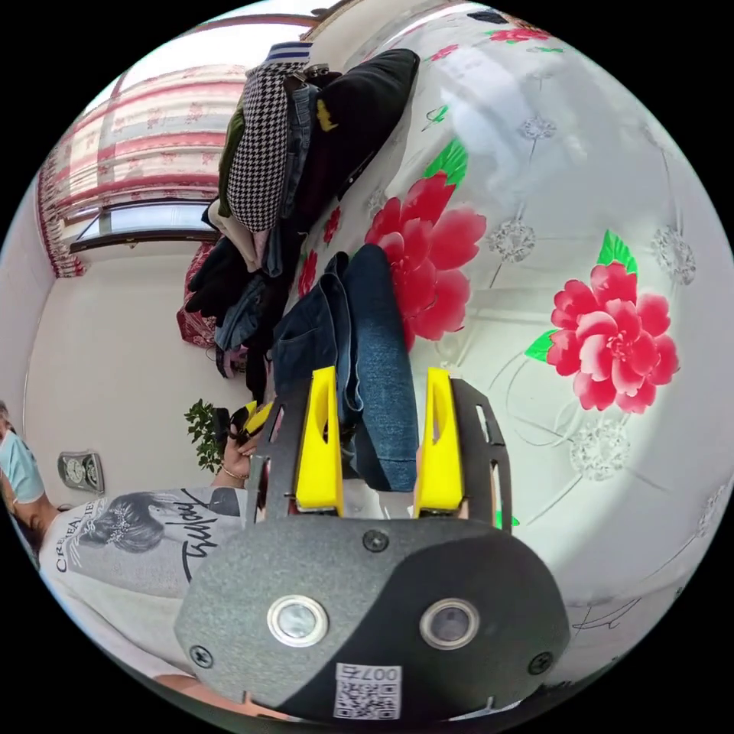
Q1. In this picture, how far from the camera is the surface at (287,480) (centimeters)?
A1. approximately 6.5 centimeters

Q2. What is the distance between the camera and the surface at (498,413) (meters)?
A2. approximately 0.132 meters

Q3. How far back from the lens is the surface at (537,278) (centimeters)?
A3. approximately 10.4 centimeters

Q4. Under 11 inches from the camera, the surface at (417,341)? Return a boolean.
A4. true

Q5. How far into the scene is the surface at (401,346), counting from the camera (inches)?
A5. approximately 7.8 inches

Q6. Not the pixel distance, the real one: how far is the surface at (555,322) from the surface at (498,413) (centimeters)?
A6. approximately 7.1 centimeters

